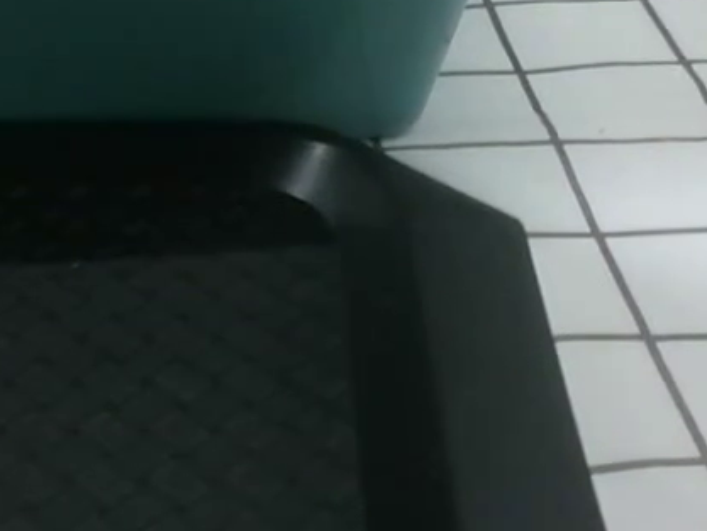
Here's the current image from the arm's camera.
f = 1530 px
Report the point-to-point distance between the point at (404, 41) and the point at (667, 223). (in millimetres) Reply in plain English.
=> Looks like 80 millimetres.
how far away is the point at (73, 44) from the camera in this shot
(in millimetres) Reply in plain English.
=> The point at (73, 44) sits about 375 millimetres away.
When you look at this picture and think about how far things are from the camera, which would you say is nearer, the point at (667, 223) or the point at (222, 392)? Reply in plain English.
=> The nearer one is the point at (222, 392).
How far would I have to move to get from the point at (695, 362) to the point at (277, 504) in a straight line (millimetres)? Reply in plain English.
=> Close to 106 millimetres.
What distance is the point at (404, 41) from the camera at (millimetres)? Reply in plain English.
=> About 391 millimetres.
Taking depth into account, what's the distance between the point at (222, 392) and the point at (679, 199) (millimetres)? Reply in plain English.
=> That's roughly 138 millimetres.
